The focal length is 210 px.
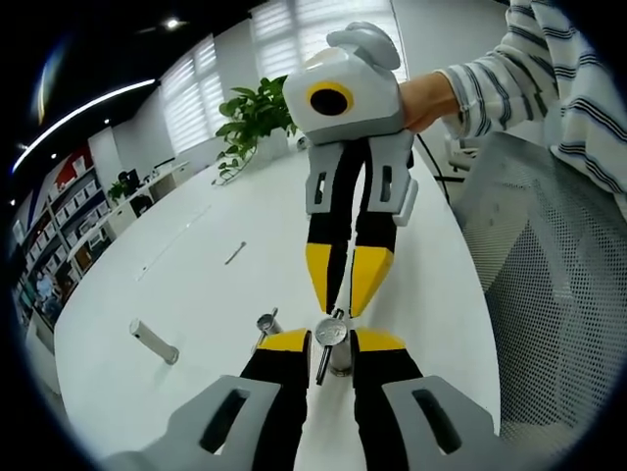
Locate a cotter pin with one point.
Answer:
(323, 368)

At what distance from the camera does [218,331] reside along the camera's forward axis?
0.634ft

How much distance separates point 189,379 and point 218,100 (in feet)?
11.06

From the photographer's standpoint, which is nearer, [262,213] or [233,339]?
[233,339]

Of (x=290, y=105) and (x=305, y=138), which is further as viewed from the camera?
(x=305, y=138)

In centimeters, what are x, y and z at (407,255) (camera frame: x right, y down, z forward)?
(9.8, 2.0, 24.5)

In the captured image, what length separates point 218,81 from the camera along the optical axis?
6.702 ft

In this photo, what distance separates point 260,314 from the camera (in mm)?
209

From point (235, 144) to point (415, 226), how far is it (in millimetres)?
707

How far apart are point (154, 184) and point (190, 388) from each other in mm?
3860

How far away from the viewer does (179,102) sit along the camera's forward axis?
231.7 centimetres

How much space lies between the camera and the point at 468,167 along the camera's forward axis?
1.24m

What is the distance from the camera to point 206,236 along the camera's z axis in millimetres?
369

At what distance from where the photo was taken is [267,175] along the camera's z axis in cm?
61.7

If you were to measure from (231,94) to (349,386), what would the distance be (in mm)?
3252

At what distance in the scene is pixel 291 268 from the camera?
0.857 feet

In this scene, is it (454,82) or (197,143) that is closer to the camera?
(454,82)

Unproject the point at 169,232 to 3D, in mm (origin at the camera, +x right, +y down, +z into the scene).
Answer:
(-423, -21, 437)
